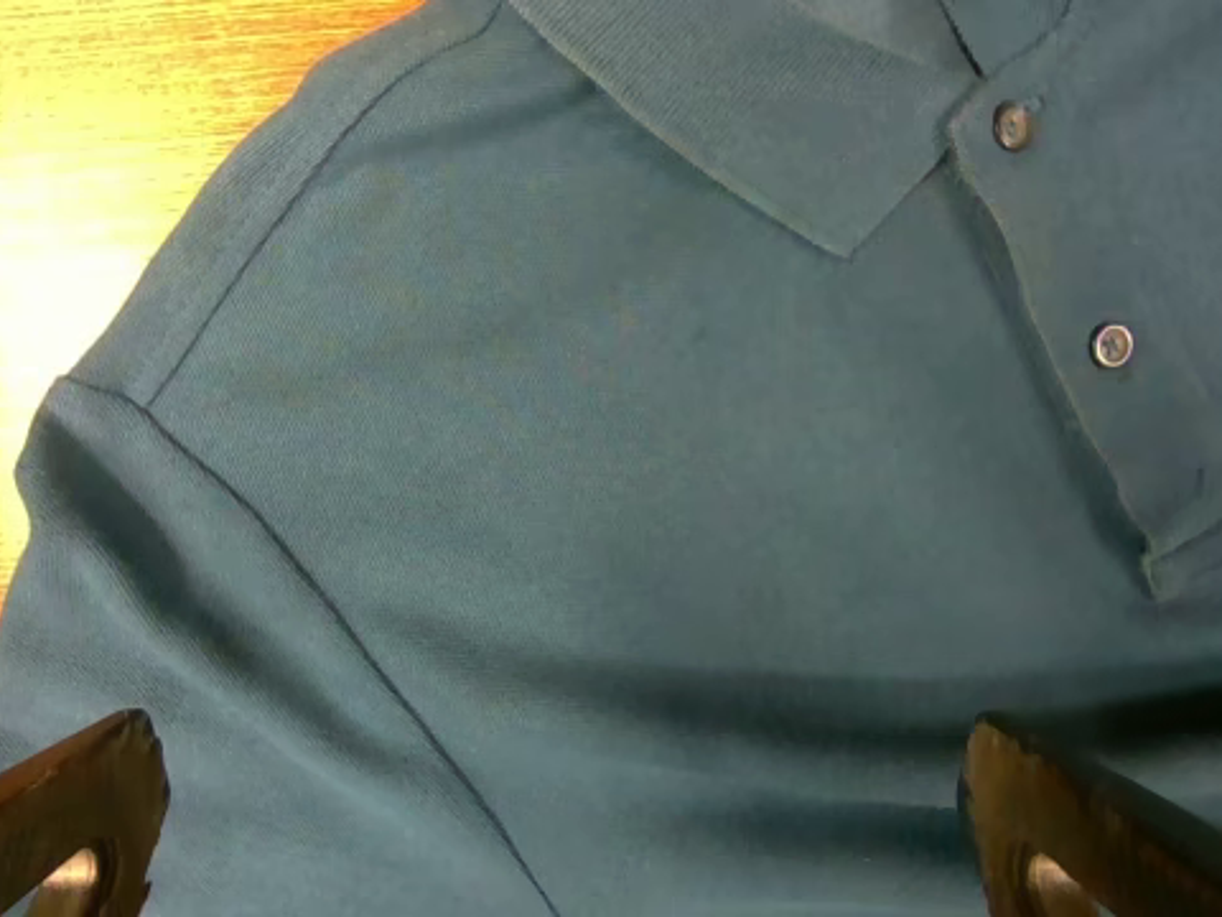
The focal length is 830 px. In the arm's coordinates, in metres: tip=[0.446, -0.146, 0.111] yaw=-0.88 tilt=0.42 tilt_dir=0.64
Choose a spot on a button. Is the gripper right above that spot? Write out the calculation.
Button: pixel (1113, 340)
Going straight down, the gripper lands at: (555, 573)
Gap right in the image: about 0.129 m
Gap up in the image: about 0.058 m
Image right, in the arm's axes = (cos(yaw), sin(yaw)) = (cos(-0.88), sin(-0.88)) = (0.637, -0.771)
Image up, in the arm's axes = (-sin(yaw), cos(yaw)) = (0.771, 0.637)
Move = gap right * image right + gap up * image up = 0.129 * (0.637, -0.771) + 0.058 * (0.771, 0.637) = (0.127, -0.063) m
New position = tip + move = (0.446, -0.146) + (0.127, -0.063) = (0.573, -0.209) m
Length of the move = sqrt(0.127^2 + (-0.063)^2) = 0.142 m
Lined up (within 0.02 m)? 0.142 >= 0.02, so no
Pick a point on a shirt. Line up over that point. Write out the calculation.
Shirt: pixel (716, 403)
Going straight down, the gripper lands at: (555, 573)
Gap right in the image: about 0.039 m
Gap up in the image: about 0.043 m
Image right, in the arm's axes = (cos(yaw), sin(yaw)) = (cos(-0.88), sin(-0.88)) = (0.637, -0.771)
Image up, in the arm's axes = (-sin(yaw), cos(yaw)) = (0.771, 0.637)
Move = gap right * image right + gap up * image up = 0.039 * (0.637, -0.771) + 0.043 * (0.771, 0.637) = (0.058, -0.003) m
New position = tip + move = (0.446, -0.146) + (0.058, -0.003) = (0.504, -0.149) m
Length of the move = sqrt(0.058^2 + (-0.003)^2) = 0.058 m
Already lined up (within 0.02 m)? 0.058 >= 0.02, so no
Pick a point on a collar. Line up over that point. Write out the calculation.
Collar: pixel (798, 90)
Going straight down, the gripper lands at: (555, 573)
Gap right in the image: about 0.056 m
Gap up in the image: about 0.117 m
Image right, in the arm's axes = (cos(yaw), sin(yaw)) = (cos(-0.88), sin(-0.88)) = (0.637, -0.771)
Image up, in the arm's axes = (-sin(yaw), cos(yaw)) = (0.771, 0.637)
Move = gap right * image right + gap up * image up = 0.056 * (0.637, -0.771) + 0.117 * (0.771, 0.637) = (0.126, 0.031) m
New position = tip + move = (0.446, -0.146) + (0.126, 0.031) = (0.572, -0.115) m
Length of the move = sqrt(0.126^2 + 0.031^2) = 0.130 m
Already lined up (within 0.02 m)? 0.130 >= 0.02, so no
